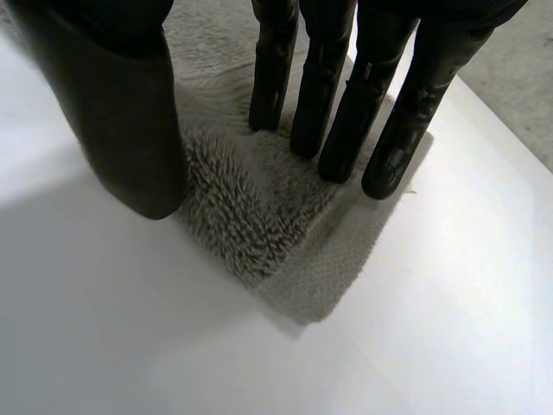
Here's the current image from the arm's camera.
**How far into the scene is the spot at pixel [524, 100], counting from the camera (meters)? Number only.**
0.50

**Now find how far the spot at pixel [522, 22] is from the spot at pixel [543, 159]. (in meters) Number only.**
0.20

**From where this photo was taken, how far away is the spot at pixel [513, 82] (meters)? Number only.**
0.50

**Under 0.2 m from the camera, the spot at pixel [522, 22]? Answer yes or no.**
no

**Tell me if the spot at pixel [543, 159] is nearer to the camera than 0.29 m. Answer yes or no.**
no

